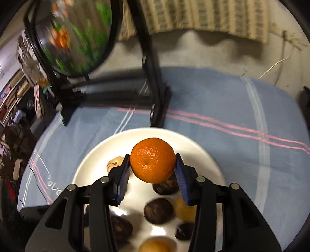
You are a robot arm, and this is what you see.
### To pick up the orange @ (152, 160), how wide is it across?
Approximately 4.3 centimeters

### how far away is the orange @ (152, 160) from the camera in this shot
Approximately 9.7 centimeters

